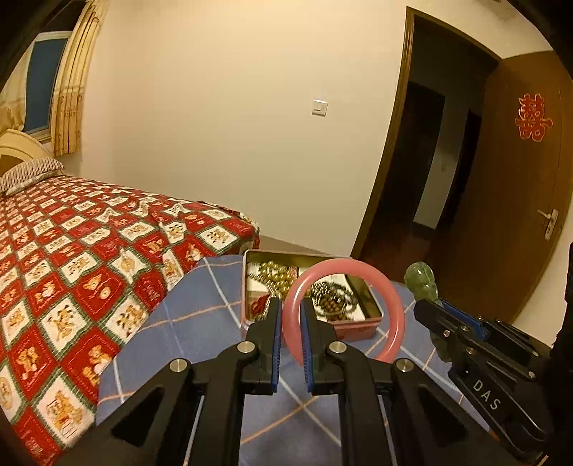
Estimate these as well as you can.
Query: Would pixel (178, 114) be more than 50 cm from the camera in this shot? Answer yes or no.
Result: Yes
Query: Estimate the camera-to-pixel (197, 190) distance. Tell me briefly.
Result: Roughly 154 cm.
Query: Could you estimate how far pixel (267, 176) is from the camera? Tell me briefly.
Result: The camera is 140 cm from pixel (267, 176).
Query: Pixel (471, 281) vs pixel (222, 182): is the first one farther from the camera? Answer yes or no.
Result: No
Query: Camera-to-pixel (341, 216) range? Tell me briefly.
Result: It's 142 cm away.
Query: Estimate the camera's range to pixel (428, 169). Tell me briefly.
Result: Pixel (428, 169) sits about 245 cm away.
